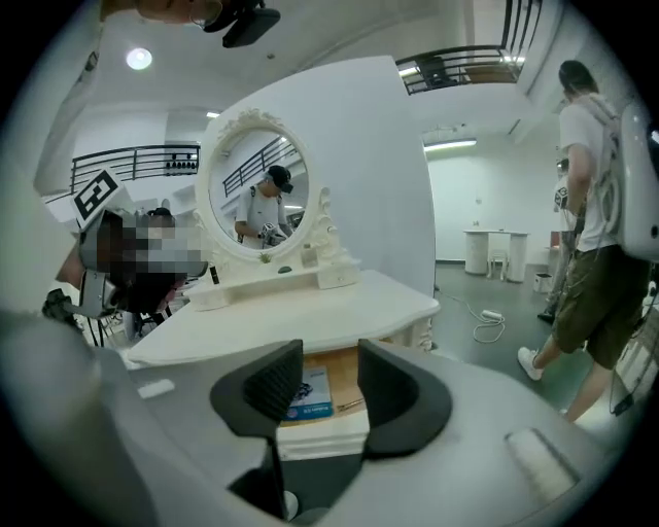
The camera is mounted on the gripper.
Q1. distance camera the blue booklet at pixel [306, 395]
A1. approx. 10.7 inches

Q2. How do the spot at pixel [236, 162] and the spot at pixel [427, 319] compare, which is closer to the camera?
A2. the spot at pixel [427, 319]

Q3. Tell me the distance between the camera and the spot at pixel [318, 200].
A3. approx. 25.3 inches

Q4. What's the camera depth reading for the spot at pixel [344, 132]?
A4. approx. 27.9 inches

